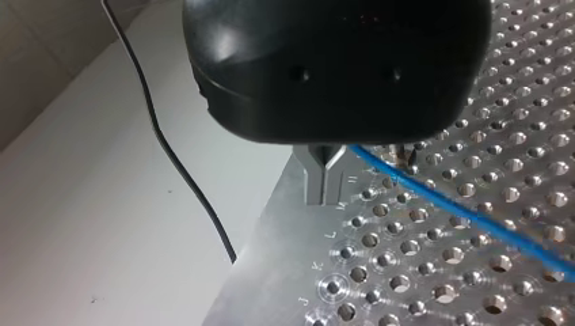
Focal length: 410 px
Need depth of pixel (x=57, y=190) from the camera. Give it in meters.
1.53 m.

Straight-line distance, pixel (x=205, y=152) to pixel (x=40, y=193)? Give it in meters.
0.74 m.

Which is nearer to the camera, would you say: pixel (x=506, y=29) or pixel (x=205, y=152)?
Pixel (x=506, y=29).

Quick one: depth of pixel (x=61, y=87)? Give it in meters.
2.11 m.

